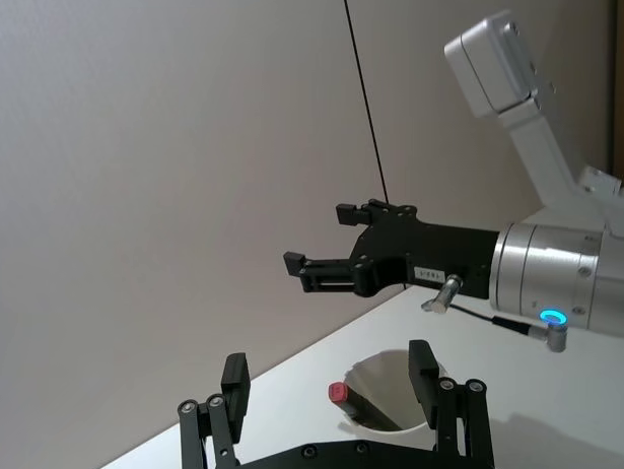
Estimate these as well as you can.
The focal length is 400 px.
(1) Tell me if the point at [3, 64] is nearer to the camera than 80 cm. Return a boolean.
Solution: True
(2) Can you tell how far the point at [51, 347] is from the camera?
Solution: Approximately 40.8 cm.
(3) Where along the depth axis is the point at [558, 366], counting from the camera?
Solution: Approximately 42.5 cm.
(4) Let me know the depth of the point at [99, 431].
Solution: Approximately 45.1 cm.
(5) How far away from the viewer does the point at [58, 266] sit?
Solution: Approximately 39.6 cm.
